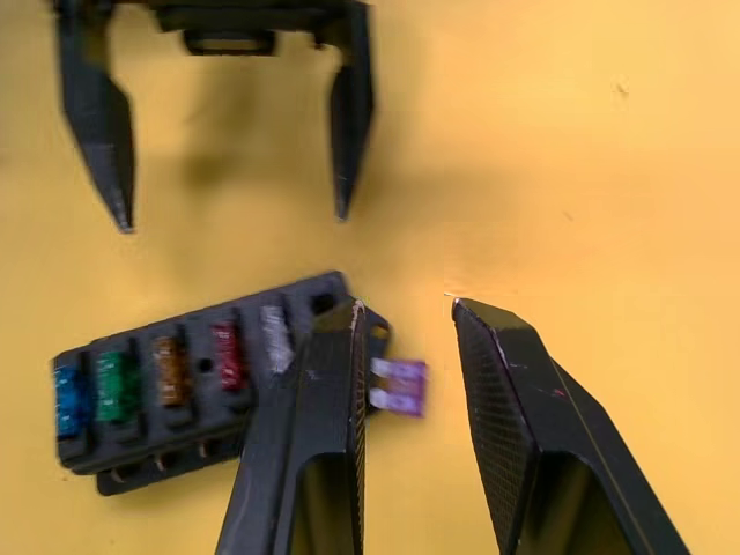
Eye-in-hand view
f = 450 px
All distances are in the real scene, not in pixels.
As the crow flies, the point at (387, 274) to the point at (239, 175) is 7.5 centimetres.
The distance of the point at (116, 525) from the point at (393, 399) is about 10.0 centimetres.
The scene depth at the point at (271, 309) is 15.5 centimetres.
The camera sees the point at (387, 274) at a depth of 16.9 centimetres.
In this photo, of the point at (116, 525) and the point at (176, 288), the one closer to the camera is the point at (116, 525).
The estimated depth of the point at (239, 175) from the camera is 18.6 centimetres.
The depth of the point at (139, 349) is 15.3 centimetres.
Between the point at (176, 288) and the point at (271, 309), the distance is 4.4 centimetres.
